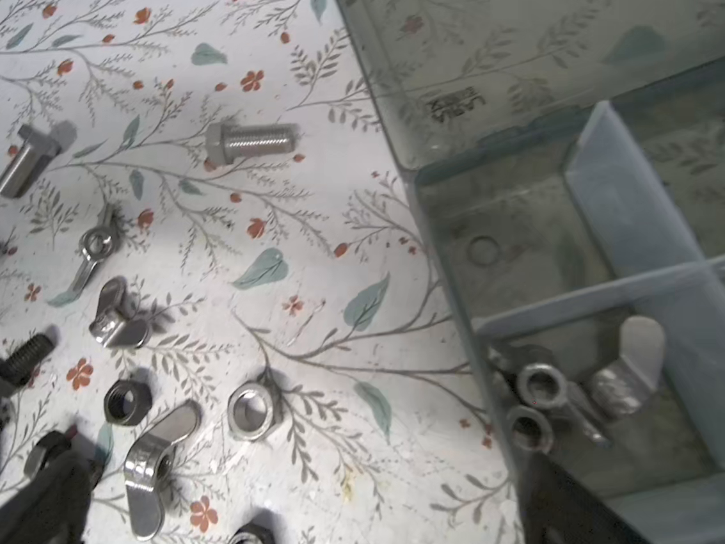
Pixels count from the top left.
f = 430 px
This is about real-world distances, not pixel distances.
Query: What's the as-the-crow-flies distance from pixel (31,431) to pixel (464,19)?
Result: Somewhere around 0.340 m.
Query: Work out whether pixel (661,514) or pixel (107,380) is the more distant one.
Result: Pixel (107,380) is further.
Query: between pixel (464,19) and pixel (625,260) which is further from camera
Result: I think pixel (464,19).
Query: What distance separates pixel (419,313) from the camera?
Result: Estimated at 0.219 m.
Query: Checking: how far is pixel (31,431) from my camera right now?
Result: It's 0.231 m away.
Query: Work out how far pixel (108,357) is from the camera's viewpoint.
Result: It's 0.236 m away.
